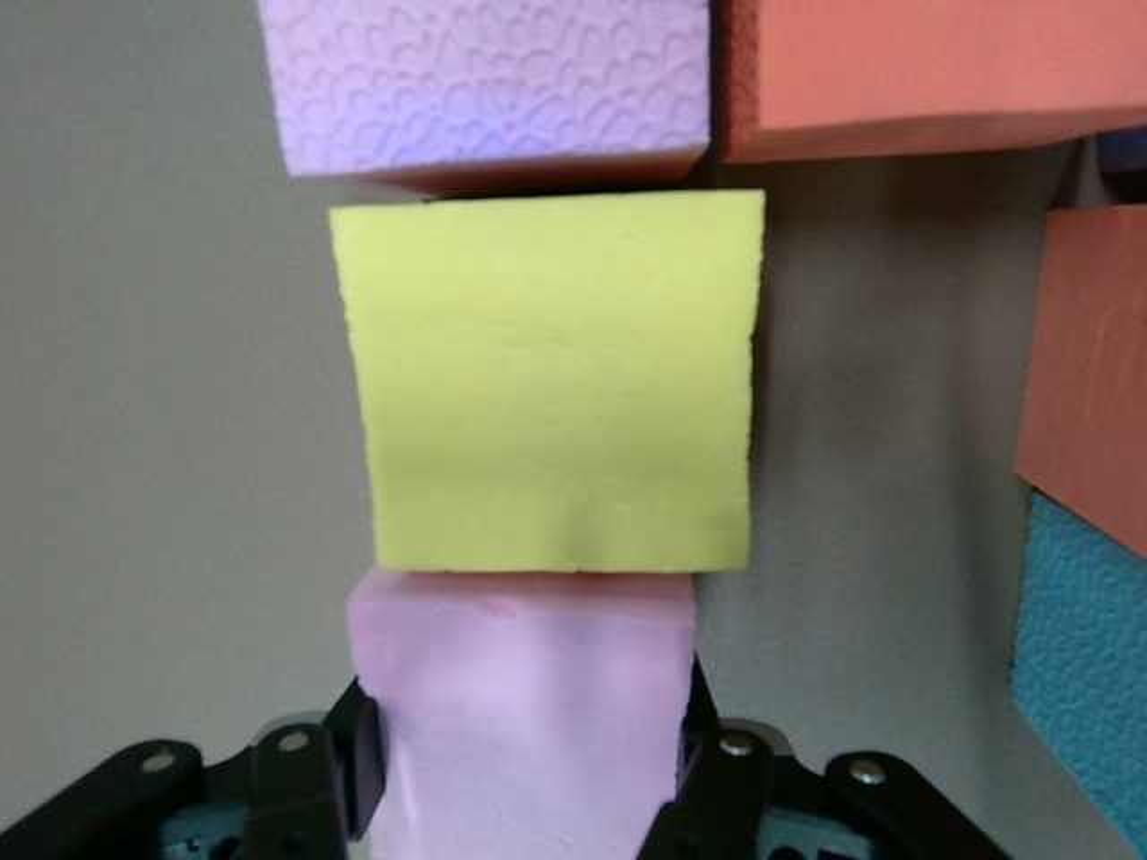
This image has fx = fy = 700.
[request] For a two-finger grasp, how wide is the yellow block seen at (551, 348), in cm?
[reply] Approximately 5.9 cm
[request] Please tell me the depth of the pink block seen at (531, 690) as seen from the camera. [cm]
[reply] Approximately 12.0 cm
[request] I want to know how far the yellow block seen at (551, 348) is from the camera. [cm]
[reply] Approximately 10.4 cm
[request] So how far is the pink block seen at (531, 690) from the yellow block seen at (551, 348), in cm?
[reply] Approximately 6.0 cm
